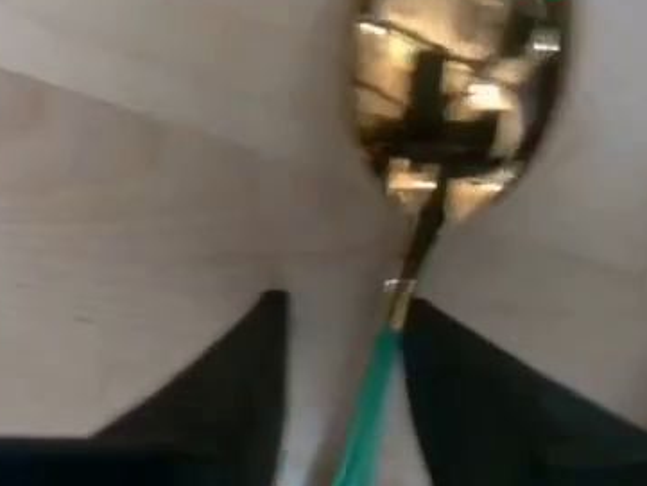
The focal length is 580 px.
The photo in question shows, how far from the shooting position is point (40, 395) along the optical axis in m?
0.112

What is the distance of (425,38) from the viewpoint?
8.2cm

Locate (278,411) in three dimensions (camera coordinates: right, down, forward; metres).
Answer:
(-0.007, 0.026, 0.091)

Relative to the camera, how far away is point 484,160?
8.9 centimetres

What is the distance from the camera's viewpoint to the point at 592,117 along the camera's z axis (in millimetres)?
104

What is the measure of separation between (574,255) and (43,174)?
9.9 cm

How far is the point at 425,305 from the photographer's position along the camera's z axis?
101 millimetres

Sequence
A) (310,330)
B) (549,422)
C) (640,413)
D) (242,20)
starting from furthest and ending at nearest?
(640,413) → (310,330) → (242,20) → (549,422)

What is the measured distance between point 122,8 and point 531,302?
0.307 ft

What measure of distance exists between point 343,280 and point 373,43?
45 mm

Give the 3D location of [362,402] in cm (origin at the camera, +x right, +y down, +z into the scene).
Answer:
(0.8, 3.3, 12.1)

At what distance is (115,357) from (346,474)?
0.057 m

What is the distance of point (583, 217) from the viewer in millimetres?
113

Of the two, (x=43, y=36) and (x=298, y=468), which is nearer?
(x=43, y=36)

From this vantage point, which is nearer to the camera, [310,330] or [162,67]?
[162,67]

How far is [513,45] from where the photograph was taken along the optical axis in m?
0.084

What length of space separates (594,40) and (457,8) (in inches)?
1.22

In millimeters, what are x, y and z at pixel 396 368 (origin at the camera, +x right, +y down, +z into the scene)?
(15, 26, 123)

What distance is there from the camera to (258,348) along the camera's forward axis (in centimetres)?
8.1

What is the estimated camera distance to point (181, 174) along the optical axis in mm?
96

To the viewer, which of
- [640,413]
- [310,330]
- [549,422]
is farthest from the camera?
[640,413]

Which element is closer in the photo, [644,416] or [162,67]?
[162,67]

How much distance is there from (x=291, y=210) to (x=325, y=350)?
32 mm
